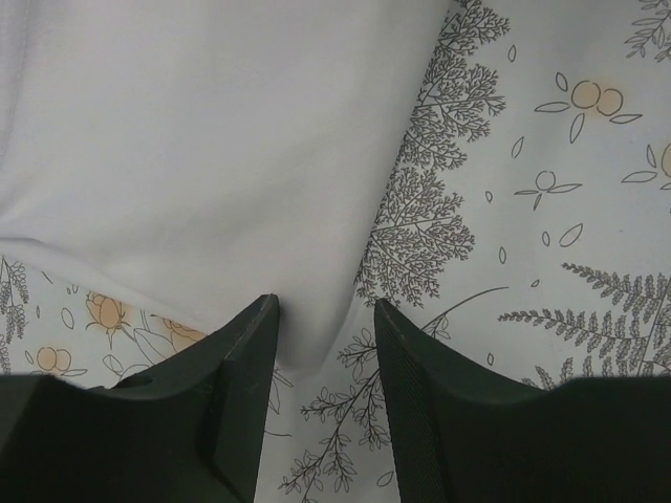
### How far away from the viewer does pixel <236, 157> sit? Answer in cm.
Close to 15.5 cm.

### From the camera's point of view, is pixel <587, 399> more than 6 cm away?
Nope

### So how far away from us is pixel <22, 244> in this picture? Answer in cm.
Close to 17.6 cm.

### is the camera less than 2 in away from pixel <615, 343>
Nope

